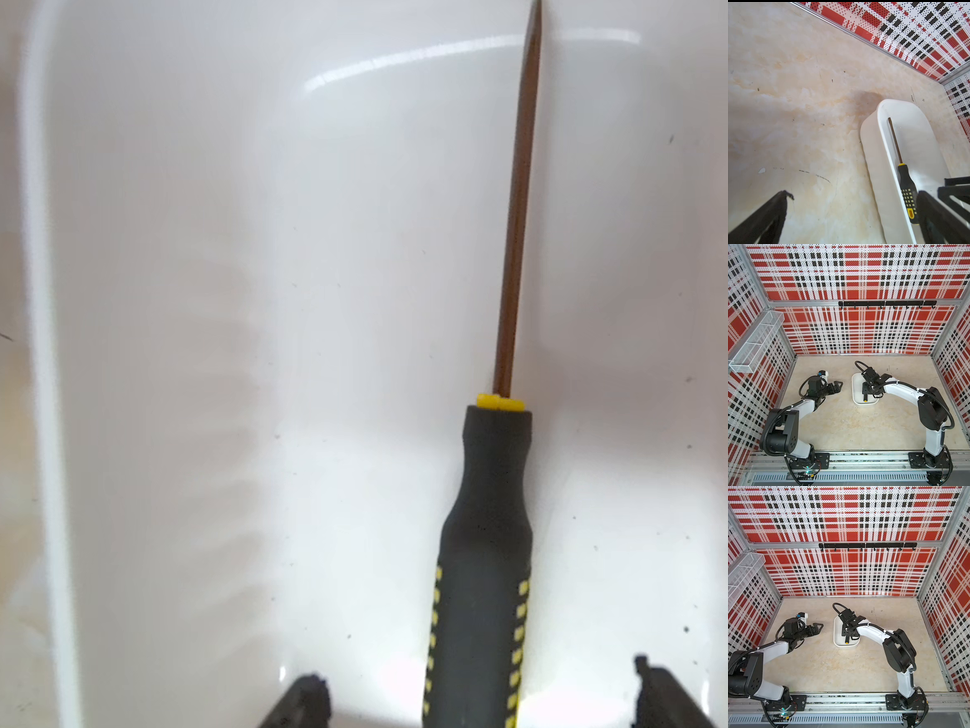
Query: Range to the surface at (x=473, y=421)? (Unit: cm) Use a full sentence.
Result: In camera coordinates, the surface at (x=473, y=421) has a depth of 14.6 centimetres.
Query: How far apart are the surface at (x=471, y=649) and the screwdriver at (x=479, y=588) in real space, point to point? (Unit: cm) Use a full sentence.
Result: The actual distance between the surface at (x=471, y=649) and the screwdriver at (x=479, y=588) is close to 1.5 centimetres.
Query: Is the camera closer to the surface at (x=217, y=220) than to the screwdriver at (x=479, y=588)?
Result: No
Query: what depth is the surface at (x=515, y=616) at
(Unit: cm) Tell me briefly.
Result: The scene depth at the surface at (x=515, y=616) is 13.3 centimetres.
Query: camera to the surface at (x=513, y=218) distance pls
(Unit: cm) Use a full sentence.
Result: The range from the camera to the surface at (x=513, y=218) is 15.5 centimetres.
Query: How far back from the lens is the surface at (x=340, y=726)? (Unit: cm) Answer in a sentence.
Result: The distance from the camera to the surface at (x=340, y=726) comes out to 17.7 centimetres.
